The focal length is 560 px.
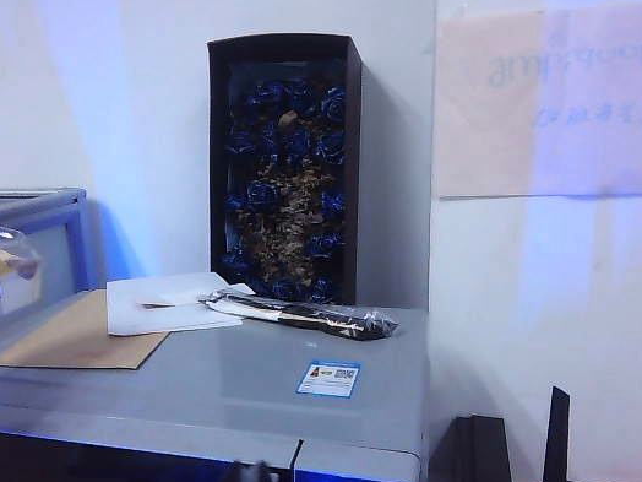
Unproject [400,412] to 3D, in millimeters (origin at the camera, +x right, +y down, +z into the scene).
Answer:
(59, 129, 420)

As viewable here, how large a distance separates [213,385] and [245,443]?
92mm

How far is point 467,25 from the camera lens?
675 millimetres

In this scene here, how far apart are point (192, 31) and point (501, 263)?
0.62 metres

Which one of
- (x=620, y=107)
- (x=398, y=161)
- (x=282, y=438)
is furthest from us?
(x=398, y=161)

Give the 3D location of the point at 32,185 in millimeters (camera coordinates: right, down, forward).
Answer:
(-548, -105, 1046)

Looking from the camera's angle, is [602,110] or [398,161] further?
[398,161]

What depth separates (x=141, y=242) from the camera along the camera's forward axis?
1.03m

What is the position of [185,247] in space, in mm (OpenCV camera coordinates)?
(-248, 11, 1013)

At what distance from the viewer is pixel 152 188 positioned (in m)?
1.00

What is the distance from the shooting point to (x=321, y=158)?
2.763ft

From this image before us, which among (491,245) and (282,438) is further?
(491,245)

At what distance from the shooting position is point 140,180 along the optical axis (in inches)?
39.48

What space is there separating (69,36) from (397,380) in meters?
0.85

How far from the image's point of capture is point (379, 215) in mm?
934

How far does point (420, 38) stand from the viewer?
0.86 m

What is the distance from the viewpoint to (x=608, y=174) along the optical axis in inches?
26.92

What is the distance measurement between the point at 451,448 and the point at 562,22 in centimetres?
56.5

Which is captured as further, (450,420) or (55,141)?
(55,141)

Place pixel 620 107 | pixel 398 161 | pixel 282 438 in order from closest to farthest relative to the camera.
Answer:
pixel 282 438, pixel 620 107, pixel 398 161

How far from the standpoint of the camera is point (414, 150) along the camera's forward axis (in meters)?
0.90

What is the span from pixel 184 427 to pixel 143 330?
20.0cm

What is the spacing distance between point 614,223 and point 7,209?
0.82m
